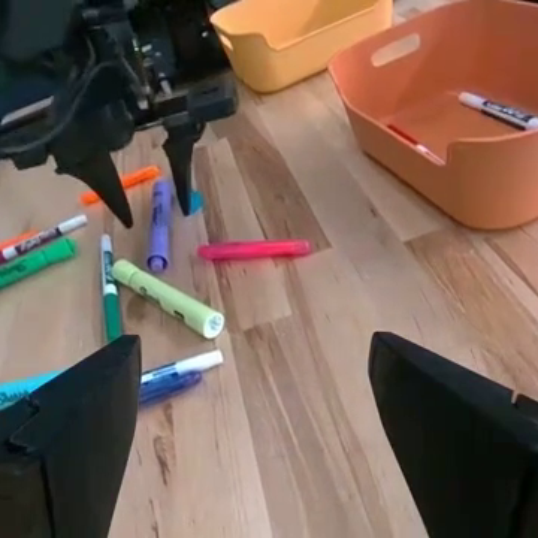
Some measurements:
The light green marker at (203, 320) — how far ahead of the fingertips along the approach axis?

19.3cm.

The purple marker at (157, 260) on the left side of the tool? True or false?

True.

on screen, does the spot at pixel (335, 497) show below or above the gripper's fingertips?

Below.

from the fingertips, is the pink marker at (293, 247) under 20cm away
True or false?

False.

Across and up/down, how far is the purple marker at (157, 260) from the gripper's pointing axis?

5.8cm to the left, 7.5cm down.

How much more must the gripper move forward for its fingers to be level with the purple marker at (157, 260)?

27.3cm.

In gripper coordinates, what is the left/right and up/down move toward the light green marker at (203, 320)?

1.9cm to the left, 8.9cm down.

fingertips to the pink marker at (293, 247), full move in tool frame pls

4.6cm to the right, 5.5cm down, 24.5cm forward.

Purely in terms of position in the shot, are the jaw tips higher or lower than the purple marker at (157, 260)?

Lower.

